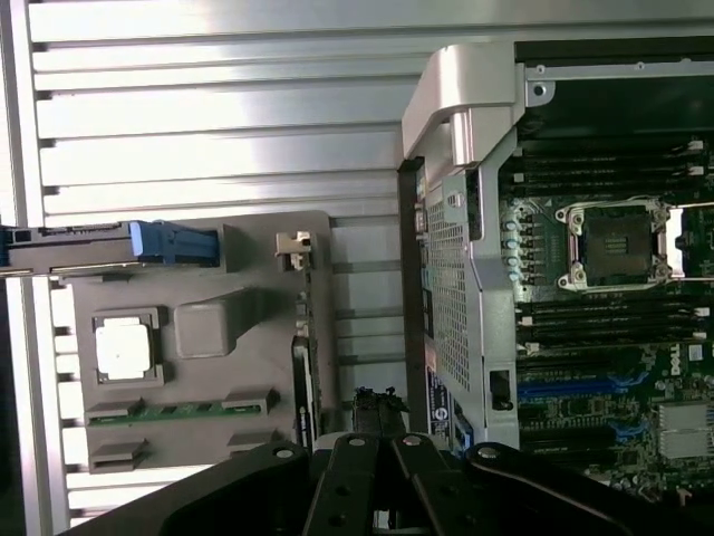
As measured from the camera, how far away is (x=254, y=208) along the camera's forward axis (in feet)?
1.231

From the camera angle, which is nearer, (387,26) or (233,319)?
(233,319)

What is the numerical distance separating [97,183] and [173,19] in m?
0.154

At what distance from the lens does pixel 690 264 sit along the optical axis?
14.42 inches

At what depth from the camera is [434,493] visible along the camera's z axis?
3.28 inches

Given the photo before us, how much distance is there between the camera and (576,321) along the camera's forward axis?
0.365 meters

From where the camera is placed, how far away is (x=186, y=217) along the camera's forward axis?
37.4 centimetres

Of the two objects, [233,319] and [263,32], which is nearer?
[233,319]

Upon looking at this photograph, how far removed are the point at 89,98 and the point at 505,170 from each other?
355 mm

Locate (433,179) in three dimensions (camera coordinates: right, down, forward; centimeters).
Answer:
(5.5, -6.6, 31.1)

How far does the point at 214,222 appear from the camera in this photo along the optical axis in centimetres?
36.4

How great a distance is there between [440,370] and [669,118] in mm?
247

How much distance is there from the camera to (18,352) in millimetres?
371

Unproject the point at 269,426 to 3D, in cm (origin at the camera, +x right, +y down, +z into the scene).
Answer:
(-7.4, 13.0, 37.4)

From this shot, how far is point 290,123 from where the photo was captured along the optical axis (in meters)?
0.373

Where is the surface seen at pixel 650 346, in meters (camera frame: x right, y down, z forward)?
(0.250, 0.062, 0.368)

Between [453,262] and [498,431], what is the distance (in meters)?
0.096

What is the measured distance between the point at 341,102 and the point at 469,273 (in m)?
0.218

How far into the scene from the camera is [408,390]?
14.48 inches

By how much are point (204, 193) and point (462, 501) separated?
347mm

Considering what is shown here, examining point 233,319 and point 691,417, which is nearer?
point 233,319
